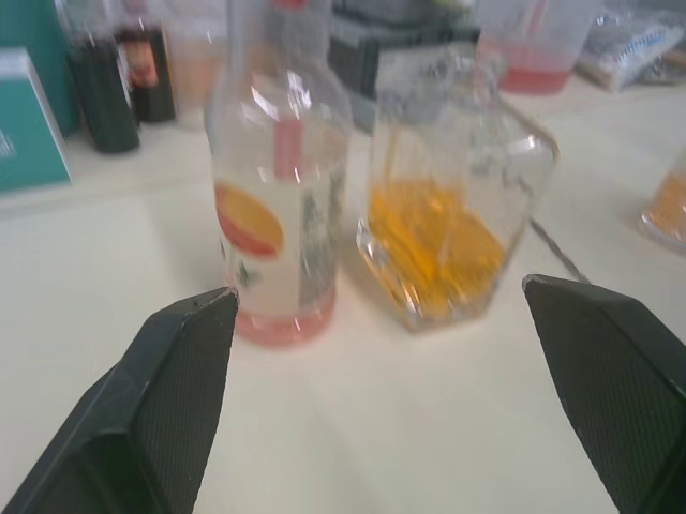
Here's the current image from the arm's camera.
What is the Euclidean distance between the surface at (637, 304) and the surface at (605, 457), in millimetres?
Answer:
about 27 mm
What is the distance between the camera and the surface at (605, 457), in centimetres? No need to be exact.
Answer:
about 7 cm
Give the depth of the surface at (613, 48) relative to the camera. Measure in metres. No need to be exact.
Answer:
about 0.62 m
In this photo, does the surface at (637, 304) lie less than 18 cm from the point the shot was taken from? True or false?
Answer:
true
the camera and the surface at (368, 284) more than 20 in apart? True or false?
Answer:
false
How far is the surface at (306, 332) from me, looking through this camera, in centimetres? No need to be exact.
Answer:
about 23 cm
